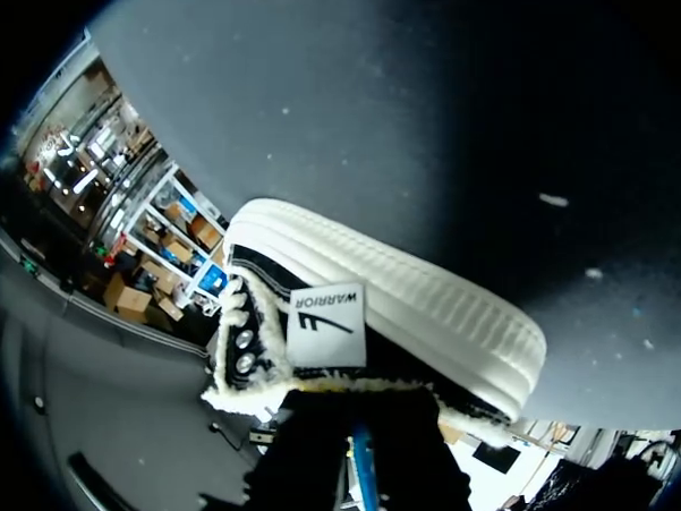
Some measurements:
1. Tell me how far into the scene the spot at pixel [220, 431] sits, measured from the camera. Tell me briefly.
Roughly 2777 mm.
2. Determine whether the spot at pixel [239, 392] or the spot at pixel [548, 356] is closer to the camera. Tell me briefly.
Looks like the spot at pixel [548, 356].
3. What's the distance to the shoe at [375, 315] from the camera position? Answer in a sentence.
It's about 93 mm away.
